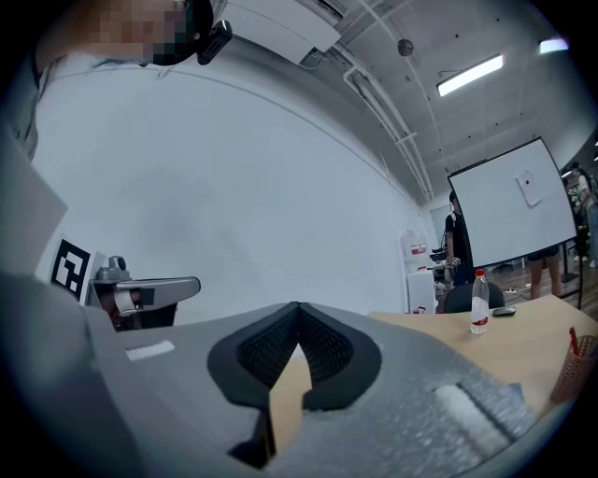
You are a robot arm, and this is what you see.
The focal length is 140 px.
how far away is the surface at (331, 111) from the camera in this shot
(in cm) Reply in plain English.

The estimated depth of the surface at (331, 111) from the camera is 131.8 centimetres.

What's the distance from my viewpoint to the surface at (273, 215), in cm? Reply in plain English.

The surface at (273, 215) has a depth from the camera of 55.2 centimetres.

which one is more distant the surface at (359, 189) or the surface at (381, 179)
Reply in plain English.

Between the surface at (359, 189) and the surface at (381, 179), the more distant from the lens is the surface at (381, 179).

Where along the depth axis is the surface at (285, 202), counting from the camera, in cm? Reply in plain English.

The camera depth at the surface at (285, 202) is 60.2 centimetres.

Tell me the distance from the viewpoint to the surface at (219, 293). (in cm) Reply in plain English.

The camera sees the surface at (219, 293) at a depth of 37.2 centimetres.

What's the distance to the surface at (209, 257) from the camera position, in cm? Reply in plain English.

The surface at (209, 257) appears at a camera distance of 38.2 centimetres.

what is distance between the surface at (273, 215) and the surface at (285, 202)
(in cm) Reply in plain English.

The distance from the surface at (273, 215) to the surface at (285, 202) is 9.2 centimetres.

